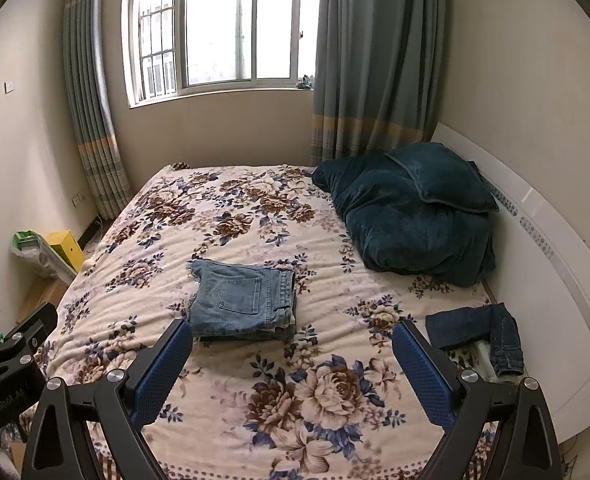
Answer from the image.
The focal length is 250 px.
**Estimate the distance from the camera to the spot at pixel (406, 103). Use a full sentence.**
The picture puts the spot at pixel (406, 103) at a depth of 140.2 cm.

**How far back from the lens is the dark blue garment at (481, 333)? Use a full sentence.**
The dark blue garment at (481, 333) is at a depth of 61.1 cm.

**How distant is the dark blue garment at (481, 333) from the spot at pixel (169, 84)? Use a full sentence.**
The vector from the spot at pixel (169, 84) to the dark blue garment at (481, 333) has a length of 241.9 cm.

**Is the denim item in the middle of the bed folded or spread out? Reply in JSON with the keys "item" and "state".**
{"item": "denim item", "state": "folded"}

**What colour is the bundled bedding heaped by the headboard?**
Dark teal

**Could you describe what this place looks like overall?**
This is a bedroom with a large bed covered in a floral sheet, set near a bright window with long curtains. Folded denim lies in the middle of the bed, with bunched-up bedding and another dark denim item near the white headboard. Black gripper arms with blue pads reach in from the bottom of the view.

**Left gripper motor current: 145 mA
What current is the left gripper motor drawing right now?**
145 mA

